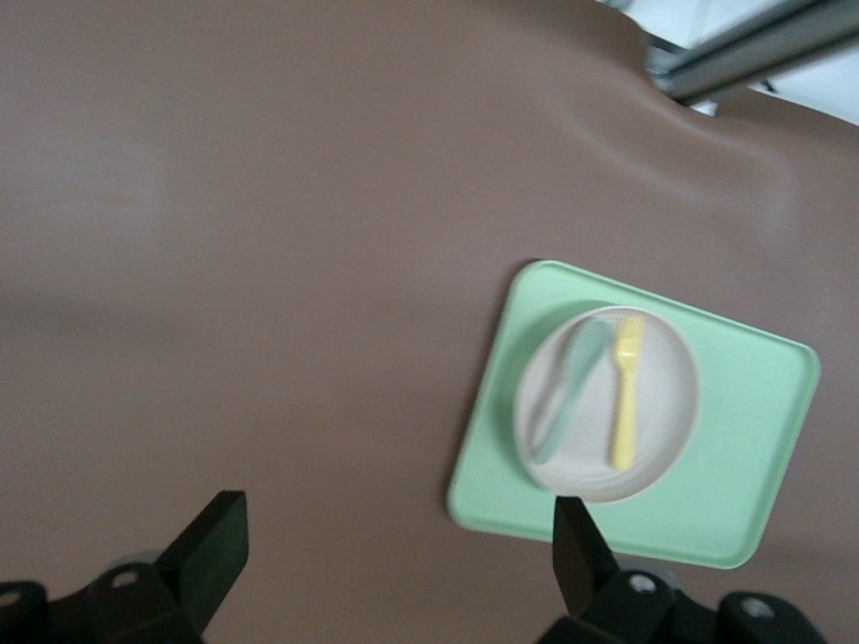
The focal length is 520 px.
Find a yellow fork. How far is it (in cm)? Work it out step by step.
Pixel: (627, 341)
Endpoints: (619, 470), (629, 317)
Span in pixels = √((629 - 619)² + (470 - 317)²) = 153 px
True span ≈ 15.5 cm
Depth = focal length · true span / span in pixels = 520 · 15.5 / 153 = 52.7 cm
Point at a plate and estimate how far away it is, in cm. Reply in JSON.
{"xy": [580, 470], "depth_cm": 52.0}
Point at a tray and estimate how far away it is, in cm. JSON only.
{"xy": [702, 515], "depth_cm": 57.3}
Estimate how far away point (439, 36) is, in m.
0.433
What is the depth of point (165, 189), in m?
0.399
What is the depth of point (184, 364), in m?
0.420
